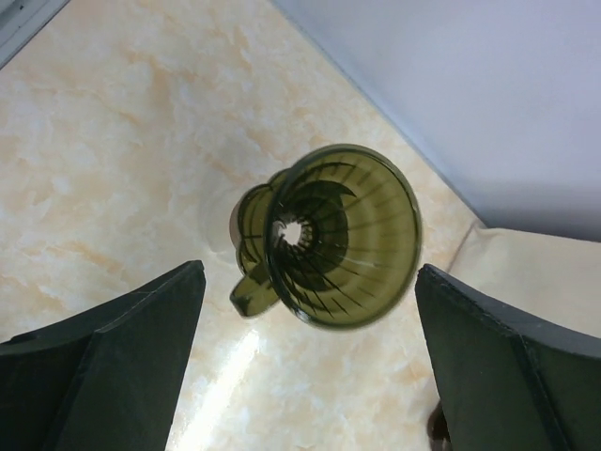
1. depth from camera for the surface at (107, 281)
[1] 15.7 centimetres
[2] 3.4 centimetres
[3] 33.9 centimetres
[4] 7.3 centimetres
3
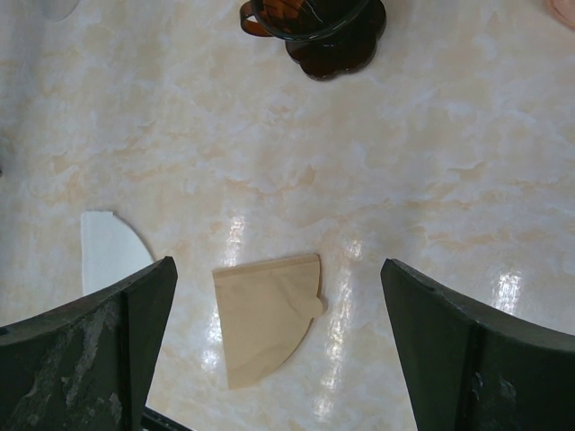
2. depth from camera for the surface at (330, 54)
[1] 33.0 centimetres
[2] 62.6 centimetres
1
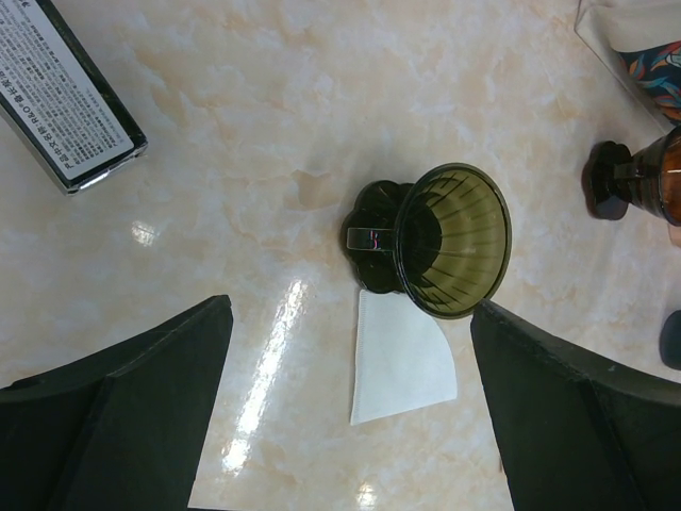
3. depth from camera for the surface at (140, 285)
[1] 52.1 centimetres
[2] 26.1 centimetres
2
